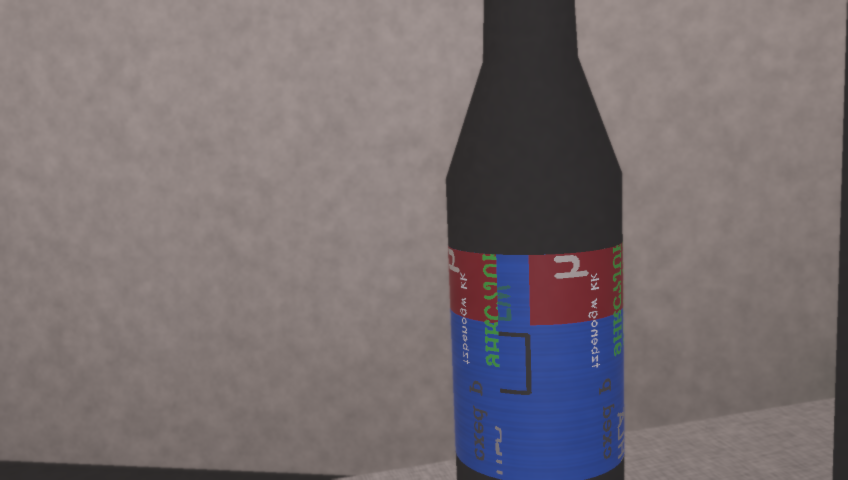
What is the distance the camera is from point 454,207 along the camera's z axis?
0.262 m

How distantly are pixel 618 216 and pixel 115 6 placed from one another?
275.3 centimetres

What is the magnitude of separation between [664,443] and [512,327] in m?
0.422

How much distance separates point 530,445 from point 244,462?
2.739m

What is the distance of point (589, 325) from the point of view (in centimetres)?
25.1

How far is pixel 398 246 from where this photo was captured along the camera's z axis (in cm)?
259.0

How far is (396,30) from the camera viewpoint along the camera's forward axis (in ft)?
8.179

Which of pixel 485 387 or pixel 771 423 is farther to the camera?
pixel 771 423

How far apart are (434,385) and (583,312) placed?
7.972 feet

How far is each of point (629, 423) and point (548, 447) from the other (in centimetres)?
241.7

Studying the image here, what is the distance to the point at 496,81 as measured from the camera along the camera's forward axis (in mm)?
254

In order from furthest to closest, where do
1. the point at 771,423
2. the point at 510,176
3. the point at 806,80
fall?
the point at 806,80 > the point at 771,423 > the point at 510,176

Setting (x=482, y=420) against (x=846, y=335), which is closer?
(x=846, y=335)

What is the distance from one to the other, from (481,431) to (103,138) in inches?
108.20

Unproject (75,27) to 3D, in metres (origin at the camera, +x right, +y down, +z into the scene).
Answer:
(-1.191, -0.727, 2.694)

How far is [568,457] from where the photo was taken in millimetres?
254

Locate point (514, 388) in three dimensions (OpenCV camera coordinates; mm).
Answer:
(29, 48, 253)

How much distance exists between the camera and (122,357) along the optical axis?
9.314 ft

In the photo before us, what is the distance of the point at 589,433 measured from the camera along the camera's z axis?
0.256 m

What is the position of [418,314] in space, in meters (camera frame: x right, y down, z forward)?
(-0.018, 0.247, 2.610)

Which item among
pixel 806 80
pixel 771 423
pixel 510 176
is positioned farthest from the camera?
pixel 806 80

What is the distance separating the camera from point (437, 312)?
8.521 ft

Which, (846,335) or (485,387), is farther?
(485,387)
